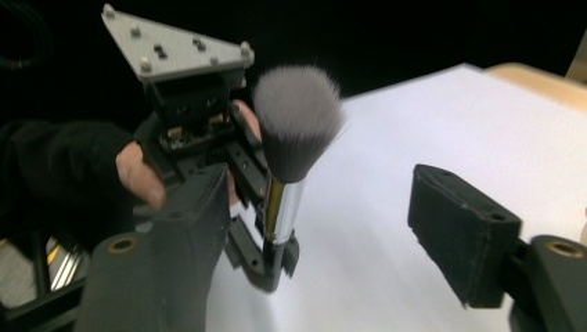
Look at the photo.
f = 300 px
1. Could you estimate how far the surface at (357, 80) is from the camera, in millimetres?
About 1300 millimetres.
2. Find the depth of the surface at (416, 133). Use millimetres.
Close to 428 millimetres.
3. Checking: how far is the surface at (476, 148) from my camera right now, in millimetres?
It's roughly 374 millimetres from the lens.
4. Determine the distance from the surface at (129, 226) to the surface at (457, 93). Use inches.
Roughly 21.1 inches.
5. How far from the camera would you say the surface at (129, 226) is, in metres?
Somewhere near 0.397 metres.
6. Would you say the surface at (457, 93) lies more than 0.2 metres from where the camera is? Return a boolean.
True
